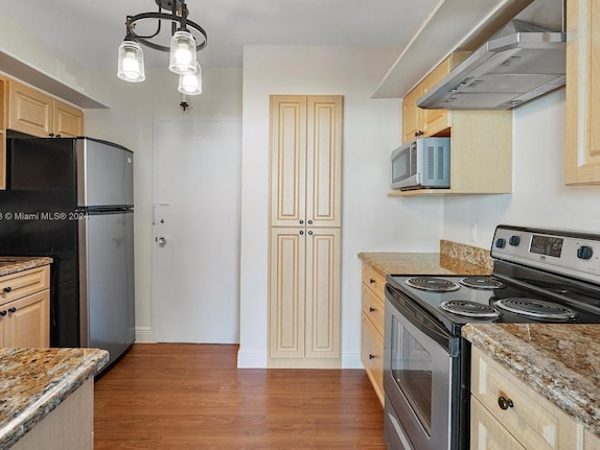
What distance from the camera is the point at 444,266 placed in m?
2.24

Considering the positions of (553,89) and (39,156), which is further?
(39,156)

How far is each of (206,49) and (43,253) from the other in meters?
1.92

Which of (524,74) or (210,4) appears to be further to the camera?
(210,4)

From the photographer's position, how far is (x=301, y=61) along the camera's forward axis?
2722 mm

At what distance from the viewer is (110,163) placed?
2.62m

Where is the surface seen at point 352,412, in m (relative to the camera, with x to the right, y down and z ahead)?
(0.32, 1.14, 2.19)

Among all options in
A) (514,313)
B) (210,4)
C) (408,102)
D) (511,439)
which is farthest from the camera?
(408,102)

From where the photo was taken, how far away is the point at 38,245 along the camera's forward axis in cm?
238

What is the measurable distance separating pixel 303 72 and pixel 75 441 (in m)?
2.62

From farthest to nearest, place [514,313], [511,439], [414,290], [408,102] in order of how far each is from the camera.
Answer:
[408,102] → [414,290] → [514,313] → [511,439]

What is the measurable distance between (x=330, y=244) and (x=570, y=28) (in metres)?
1.92

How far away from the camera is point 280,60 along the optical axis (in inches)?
107

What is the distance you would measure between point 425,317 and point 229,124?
251 centimetres

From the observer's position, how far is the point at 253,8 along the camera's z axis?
86.6 inches

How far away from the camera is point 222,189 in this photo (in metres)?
3.20

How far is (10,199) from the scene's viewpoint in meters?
2.38

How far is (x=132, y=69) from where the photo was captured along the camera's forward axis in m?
1.50

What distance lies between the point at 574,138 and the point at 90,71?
3553mm

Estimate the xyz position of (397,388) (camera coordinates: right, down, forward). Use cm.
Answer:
(44, 74, 164)

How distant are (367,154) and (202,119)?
4.98 feet

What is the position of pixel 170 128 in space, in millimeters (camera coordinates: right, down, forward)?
(-1169, -871, 3168)
